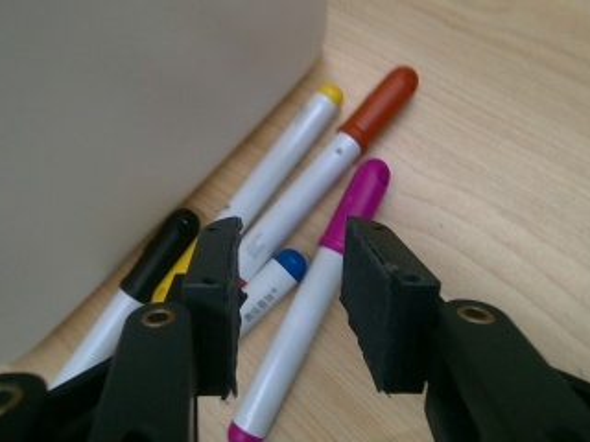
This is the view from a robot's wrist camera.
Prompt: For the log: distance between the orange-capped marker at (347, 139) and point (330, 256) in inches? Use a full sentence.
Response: The estimated distance from point (330, 256) to the orange-capped marker at (347, 139) is 2.1 inches.

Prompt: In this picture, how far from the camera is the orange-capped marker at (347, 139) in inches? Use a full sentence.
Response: The orange-capped marker at (347, 139) sits 7.2 inches from the camera.

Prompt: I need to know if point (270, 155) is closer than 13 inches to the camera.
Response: Yes.

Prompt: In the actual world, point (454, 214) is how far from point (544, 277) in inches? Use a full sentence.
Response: The distance of point (454, 214) from point (544, 277) is about 1.7 inches.

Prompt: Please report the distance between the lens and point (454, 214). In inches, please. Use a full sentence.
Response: Point (454, 214) is at a depth of 7.3 inches.

